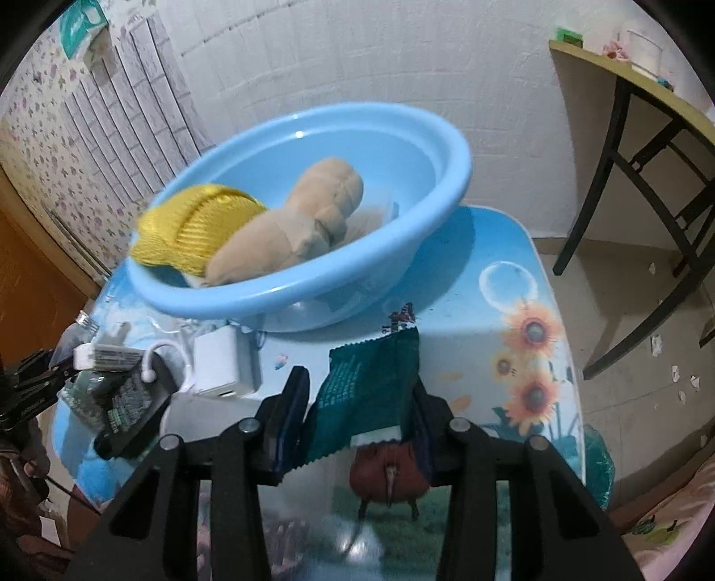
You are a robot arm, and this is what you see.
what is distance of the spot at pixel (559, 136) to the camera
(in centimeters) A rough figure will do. Roughly 47 cm.
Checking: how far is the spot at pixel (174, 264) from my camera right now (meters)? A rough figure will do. 0.13 m.
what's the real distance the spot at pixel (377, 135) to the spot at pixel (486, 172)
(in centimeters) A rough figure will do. roughly 57 cm
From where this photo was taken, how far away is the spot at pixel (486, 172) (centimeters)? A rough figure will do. Maybe 63 cm.
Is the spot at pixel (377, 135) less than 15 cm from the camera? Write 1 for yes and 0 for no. 0
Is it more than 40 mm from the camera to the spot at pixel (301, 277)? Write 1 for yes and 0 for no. 1
